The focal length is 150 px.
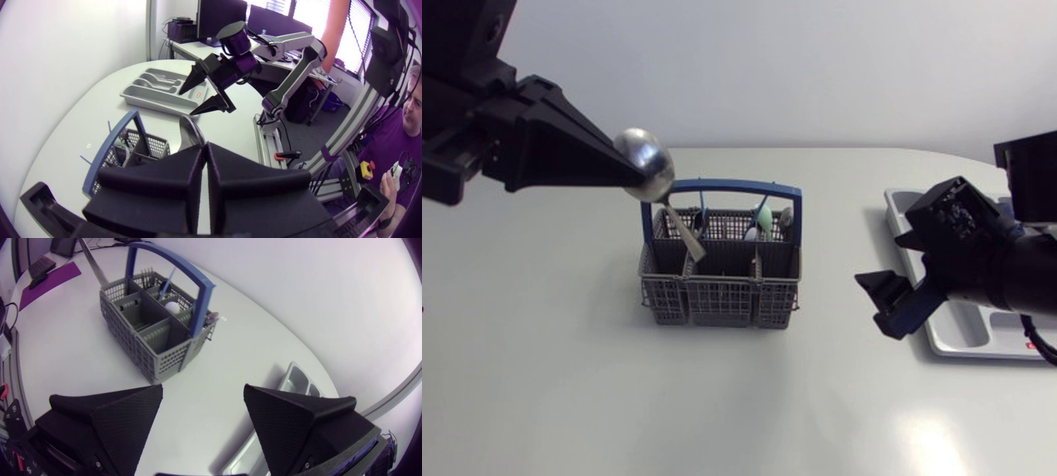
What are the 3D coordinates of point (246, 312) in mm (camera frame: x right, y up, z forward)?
(164, 146, 567)

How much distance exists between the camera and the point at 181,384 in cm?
30.5

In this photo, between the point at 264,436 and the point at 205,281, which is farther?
the point at 205,281

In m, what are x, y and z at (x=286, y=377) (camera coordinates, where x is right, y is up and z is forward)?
(0.208, -0.071, 0.339)

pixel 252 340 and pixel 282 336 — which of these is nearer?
pixel 252 340

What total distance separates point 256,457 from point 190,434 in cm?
15.5

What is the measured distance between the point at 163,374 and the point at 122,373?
0.098 metres

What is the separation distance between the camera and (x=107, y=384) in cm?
24.9

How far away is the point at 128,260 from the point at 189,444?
1.242 ft

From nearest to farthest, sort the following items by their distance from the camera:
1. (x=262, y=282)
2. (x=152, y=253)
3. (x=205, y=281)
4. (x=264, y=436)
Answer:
(x=264, y=436) → (x=205, y=281) → (x=262, y=282) → (x=152, y=253)

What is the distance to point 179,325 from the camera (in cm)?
24.7

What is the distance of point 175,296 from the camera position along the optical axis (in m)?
0.303

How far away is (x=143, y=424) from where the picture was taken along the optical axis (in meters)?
0.078

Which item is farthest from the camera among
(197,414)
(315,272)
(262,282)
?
(262,282)

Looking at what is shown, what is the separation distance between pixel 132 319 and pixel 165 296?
3.44 inches

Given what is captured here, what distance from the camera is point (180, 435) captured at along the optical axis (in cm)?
23.9

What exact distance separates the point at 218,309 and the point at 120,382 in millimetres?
390

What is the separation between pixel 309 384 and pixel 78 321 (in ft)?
2.232

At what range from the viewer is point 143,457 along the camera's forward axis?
0.193m

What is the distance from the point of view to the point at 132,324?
1.005 ft

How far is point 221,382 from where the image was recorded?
0.340 metres

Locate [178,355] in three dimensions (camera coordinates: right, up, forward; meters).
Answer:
(-0.043, -0.010, 0.238)

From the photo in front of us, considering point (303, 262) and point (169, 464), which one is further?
point (303, 262)
